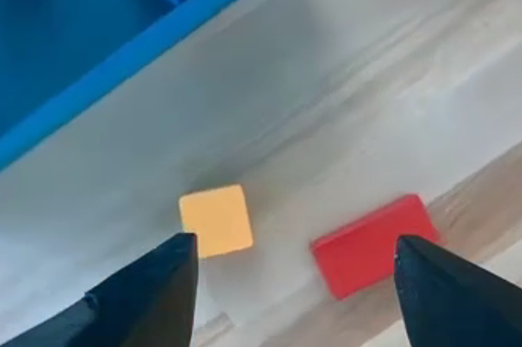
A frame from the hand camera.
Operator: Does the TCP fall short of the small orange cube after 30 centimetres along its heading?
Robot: No.
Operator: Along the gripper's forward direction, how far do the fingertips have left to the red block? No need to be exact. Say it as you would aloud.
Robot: Thirteen centimetres.
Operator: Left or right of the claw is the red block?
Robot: Right.
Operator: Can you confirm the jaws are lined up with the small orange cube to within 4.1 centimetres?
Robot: No.
